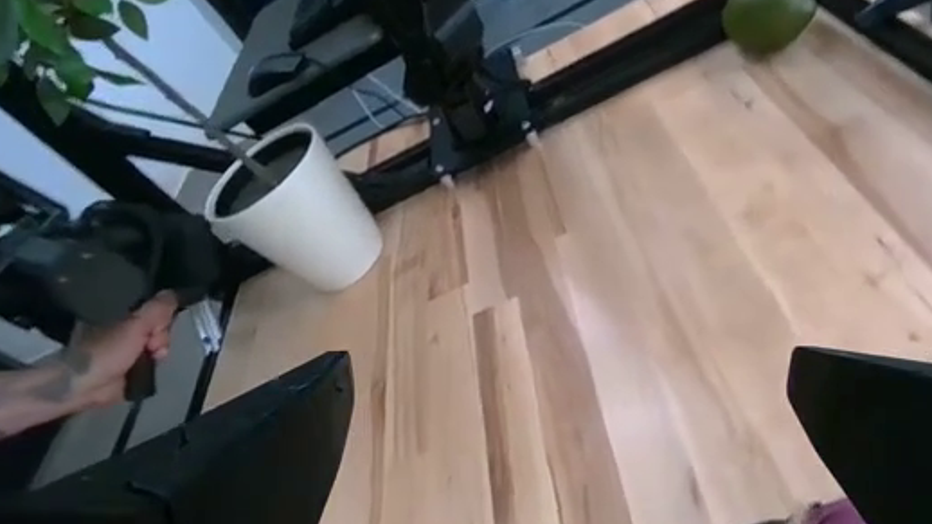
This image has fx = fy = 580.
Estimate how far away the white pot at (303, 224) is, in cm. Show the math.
Physical span ~ 11.1 cm
Opposite edges: (255, 251), (346, 181)
Span in pixels = sqrt((346 - 255)**2 + (251 - 181)**2) = 115 px
Distance = focal length * physical span / span in pixels = 580 * 11.1 / 115 = 56.0 cm
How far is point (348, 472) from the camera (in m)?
0.46
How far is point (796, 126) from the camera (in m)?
0.48
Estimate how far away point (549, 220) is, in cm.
54.3
